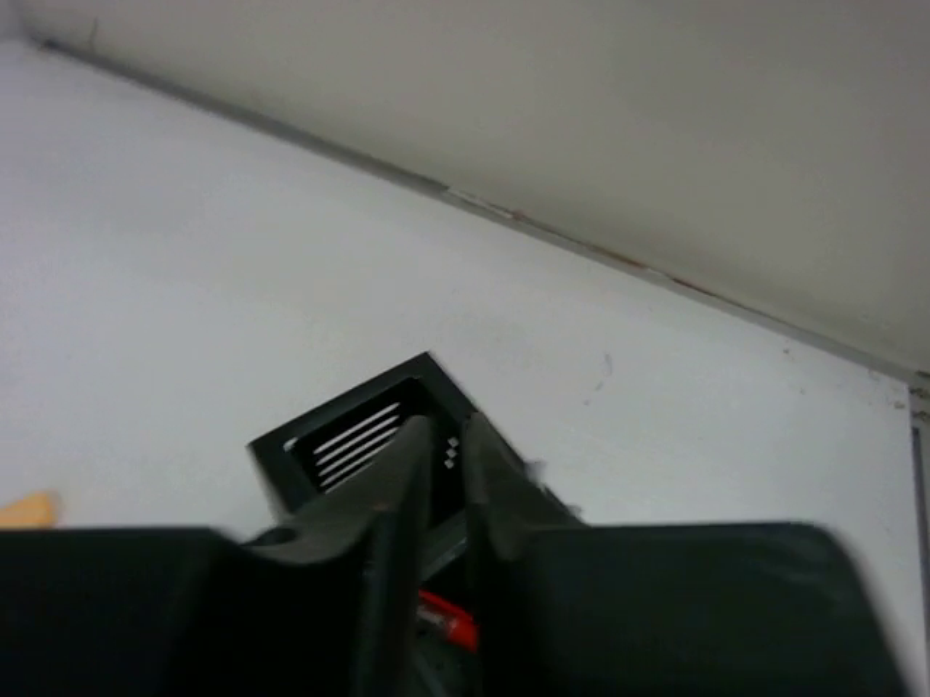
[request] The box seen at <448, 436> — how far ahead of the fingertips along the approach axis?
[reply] ~7.4cm
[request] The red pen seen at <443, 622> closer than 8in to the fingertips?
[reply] Yep
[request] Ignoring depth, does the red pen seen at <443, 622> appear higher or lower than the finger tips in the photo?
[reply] Lower
